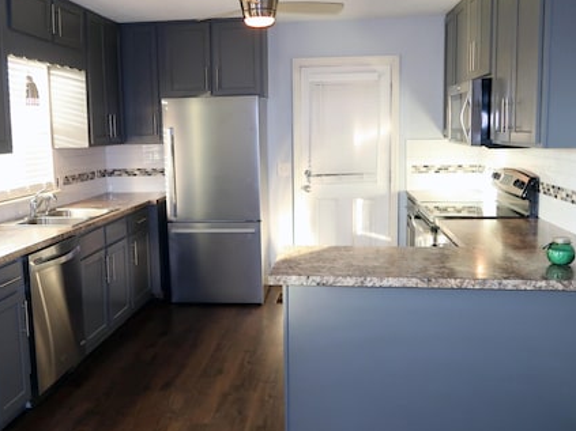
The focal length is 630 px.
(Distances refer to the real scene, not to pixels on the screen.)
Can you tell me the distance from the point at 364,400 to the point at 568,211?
1621 mm

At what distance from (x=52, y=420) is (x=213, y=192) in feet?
7.65

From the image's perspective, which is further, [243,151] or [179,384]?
[243,151]

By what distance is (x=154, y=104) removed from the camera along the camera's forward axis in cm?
533

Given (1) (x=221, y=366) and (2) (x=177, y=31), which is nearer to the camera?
(1) (x=221, y=366)

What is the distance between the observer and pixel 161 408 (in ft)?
10.8

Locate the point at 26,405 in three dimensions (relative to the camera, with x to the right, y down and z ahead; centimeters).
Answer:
(-138, 100, 326)

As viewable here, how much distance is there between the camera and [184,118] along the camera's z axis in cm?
496

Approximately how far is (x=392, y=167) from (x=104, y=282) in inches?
108

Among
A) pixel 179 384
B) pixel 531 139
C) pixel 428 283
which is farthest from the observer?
pixel 179 384

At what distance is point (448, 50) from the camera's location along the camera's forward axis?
523 cm

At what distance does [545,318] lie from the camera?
2.61 metres

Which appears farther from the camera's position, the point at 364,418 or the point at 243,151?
the point at 243,151

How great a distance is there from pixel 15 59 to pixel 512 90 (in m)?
2.88

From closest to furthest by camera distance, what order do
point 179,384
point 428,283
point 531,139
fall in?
point 428,283 < point 531,139 < point 179,384

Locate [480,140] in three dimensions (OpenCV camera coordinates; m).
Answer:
(1.14, -0.45, 3.81)

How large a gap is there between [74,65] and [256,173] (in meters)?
1.58

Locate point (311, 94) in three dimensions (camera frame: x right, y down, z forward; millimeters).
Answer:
(203, -1080, 5615)

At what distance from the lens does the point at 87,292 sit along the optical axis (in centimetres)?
388

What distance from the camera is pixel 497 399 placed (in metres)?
2.70

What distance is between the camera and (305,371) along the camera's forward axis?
2.77 metres

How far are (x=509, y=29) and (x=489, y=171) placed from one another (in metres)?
2.07

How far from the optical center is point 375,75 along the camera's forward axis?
555 cm
